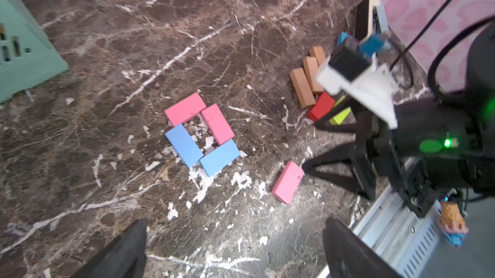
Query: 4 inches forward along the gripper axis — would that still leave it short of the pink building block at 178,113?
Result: yes
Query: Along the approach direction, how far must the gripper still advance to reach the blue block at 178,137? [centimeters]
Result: roughly 18.6 centimeters
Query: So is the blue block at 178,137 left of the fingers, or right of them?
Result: left
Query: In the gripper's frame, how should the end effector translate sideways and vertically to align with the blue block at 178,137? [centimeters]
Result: 8.7 centimeters to the left, 6.4 centimeters down
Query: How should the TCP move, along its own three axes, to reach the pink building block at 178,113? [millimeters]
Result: 90 millimeters to the left, 38 millimeters down, 211 millimeters forward
